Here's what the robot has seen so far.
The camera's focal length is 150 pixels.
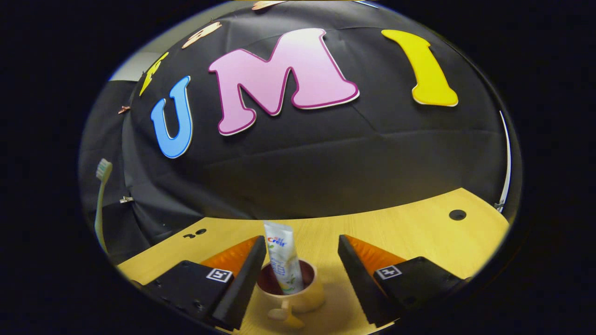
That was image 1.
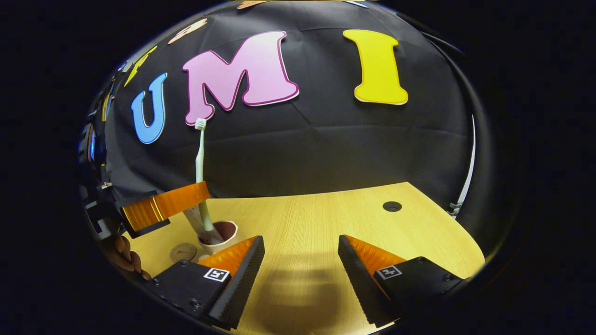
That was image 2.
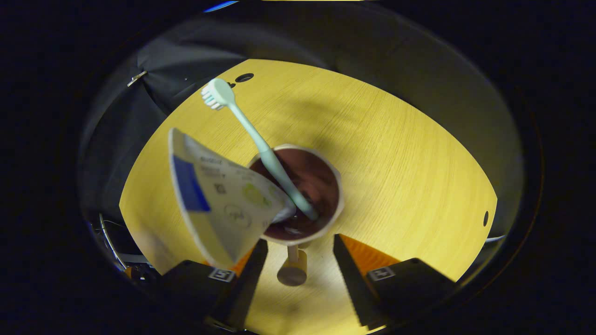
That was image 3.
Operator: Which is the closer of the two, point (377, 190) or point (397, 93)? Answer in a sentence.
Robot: Point (377, 190) is in front.
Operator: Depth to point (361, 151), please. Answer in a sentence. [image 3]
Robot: I'd estimate 22.2 centimeters.
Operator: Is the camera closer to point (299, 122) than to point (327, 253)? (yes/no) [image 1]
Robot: No
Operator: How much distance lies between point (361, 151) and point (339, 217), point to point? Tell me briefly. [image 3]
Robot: ~11.9 centimeters
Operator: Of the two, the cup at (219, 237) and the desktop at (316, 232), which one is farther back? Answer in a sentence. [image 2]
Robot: The desktop is the more distant one.
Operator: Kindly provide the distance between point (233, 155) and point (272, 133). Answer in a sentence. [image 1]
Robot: They're about 13.9 centimeters apart.
